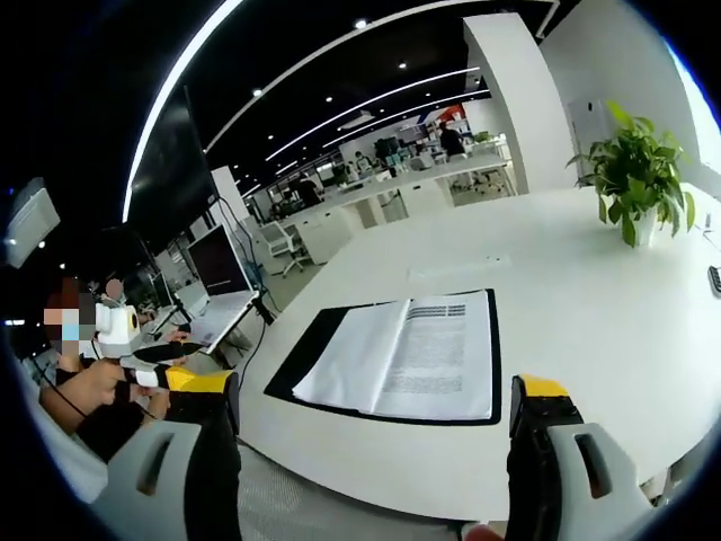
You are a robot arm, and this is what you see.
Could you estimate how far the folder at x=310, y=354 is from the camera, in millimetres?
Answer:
544
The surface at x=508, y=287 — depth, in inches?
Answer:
18.6
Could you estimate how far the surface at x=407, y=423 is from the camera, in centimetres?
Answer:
30.6
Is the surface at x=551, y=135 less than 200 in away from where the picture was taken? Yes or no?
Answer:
Yes.
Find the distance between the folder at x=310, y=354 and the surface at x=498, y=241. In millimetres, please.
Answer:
634
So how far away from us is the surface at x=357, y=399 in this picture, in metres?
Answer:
0.370
